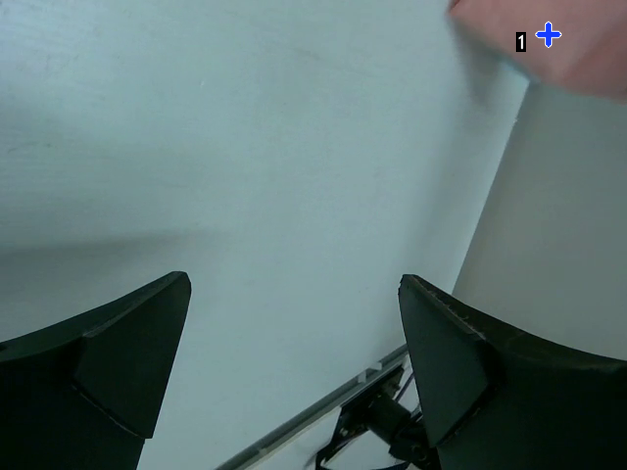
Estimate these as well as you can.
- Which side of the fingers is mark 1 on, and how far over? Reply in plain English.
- Probably 0.235 m to the right.
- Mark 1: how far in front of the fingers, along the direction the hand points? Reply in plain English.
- Roughly 0.301 m ahead of the tips.
